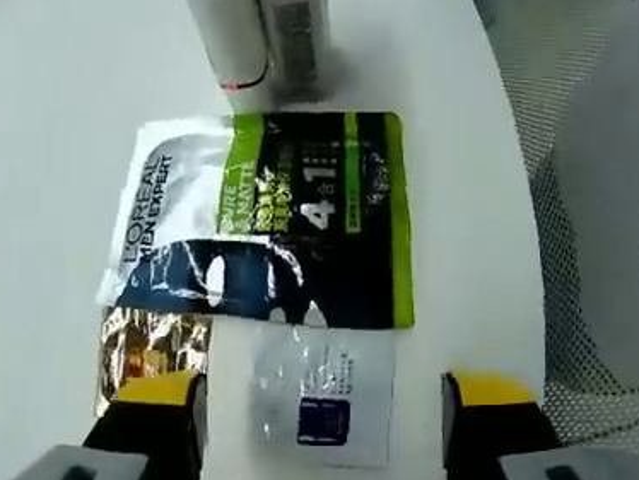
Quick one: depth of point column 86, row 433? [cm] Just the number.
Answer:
14.3
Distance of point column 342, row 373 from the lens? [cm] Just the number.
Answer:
15.3
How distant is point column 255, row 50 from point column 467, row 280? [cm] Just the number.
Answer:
15.2
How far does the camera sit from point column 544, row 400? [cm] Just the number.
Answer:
14.2
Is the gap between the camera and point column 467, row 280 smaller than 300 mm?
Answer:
yes
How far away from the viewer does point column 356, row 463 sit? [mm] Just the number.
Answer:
138
